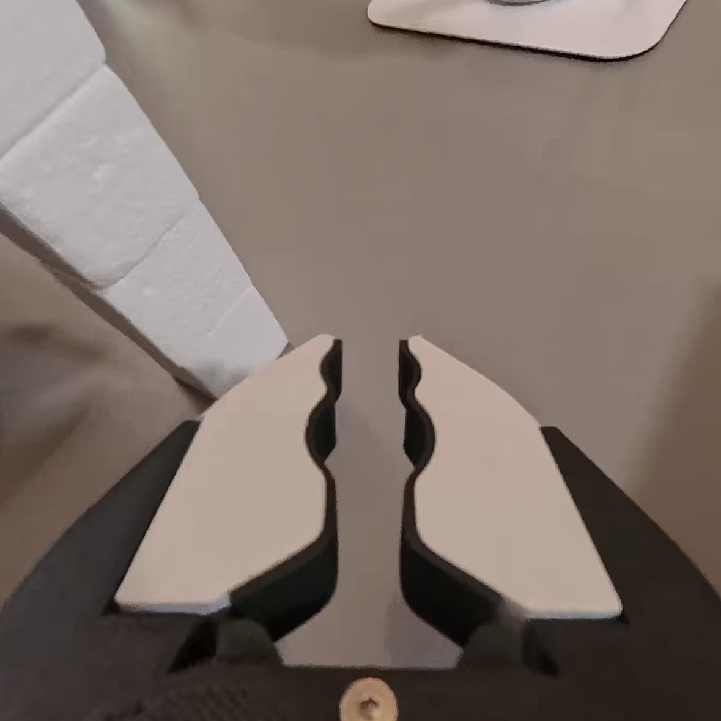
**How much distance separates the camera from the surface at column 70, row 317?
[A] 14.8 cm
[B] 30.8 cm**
[B] 30.8 cm

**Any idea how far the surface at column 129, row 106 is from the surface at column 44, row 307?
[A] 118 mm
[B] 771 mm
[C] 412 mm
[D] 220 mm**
[D] 220 mm

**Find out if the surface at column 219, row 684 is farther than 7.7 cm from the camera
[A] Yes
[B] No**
[B] No

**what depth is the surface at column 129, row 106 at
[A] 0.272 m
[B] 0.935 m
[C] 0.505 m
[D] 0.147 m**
[D] 0.147 m

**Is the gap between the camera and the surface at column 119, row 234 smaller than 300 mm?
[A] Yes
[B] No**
[A] Yes

